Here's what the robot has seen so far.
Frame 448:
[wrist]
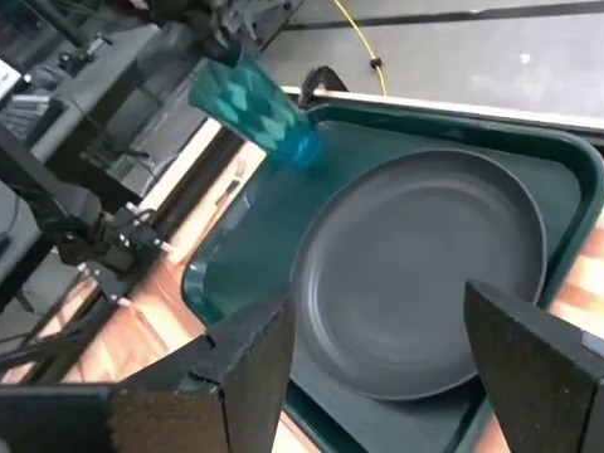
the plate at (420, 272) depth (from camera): 0.386 m
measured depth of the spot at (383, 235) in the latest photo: 0.432 m
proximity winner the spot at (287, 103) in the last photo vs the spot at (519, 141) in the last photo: the spot at (519, 141) in the last photo
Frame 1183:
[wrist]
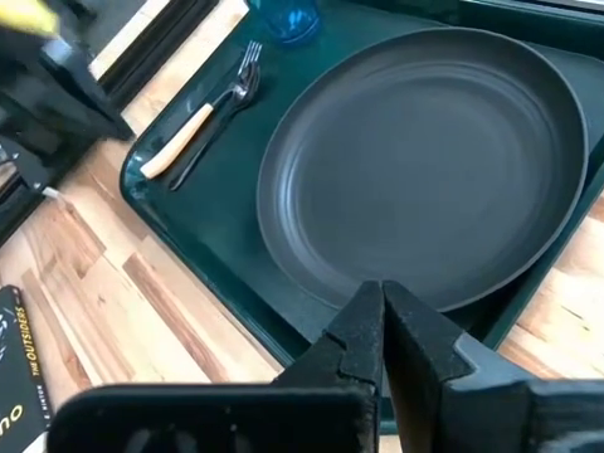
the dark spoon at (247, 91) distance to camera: 0.478 m
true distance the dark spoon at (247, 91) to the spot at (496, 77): 0.275 m
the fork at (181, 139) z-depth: 0.497 m
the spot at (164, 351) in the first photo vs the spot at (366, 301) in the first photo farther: the spot at (164, 351) in the first photo
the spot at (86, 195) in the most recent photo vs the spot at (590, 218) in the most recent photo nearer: the spot at (590, 218) in the most recent photo
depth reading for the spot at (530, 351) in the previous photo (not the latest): 0.070 m
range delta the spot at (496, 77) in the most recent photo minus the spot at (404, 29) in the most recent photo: -0.095 m
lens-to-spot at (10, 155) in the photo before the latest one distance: 0.536 m
